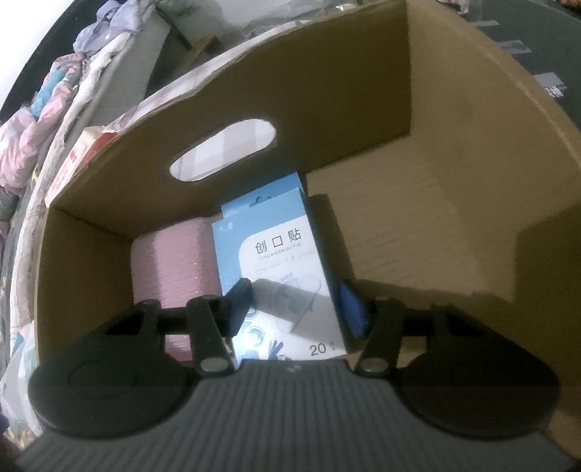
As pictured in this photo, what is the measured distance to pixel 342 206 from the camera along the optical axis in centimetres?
16.4

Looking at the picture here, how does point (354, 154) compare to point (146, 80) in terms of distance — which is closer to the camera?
point (354, 154)

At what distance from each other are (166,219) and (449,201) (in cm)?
19.3

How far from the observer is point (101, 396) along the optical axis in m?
0.04

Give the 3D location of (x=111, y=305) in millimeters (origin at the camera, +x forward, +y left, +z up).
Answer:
(157, 136, -60)

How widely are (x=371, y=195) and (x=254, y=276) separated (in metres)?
0.09

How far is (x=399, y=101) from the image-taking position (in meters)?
0.14

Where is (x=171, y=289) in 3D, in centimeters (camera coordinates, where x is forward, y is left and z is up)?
(16.3, 8.4, -4.3)

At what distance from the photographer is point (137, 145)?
0.406ft

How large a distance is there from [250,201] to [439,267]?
0.12 m

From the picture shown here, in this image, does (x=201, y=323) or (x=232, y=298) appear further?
(x=232, y=298)

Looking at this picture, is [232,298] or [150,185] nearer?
[232,298]

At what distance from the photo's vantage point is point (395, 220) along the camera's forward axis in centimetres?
15.0

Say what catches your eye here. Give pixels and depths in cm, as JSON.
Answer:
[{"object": "pink roll", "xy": [174, 254], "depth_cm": 17.2}, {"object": "cardboard box", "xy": [453, 203], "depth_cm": 13.6}, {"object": "blue carton", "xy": [275, 261], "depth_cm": 14.9}]

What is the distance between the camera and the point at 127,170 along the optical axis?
13.6 centimetres

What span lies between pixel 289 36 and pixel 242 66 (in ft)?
0.08

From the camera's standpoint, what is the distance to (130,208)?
166mm

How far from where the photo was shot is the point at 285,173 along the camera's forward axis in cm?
17.5
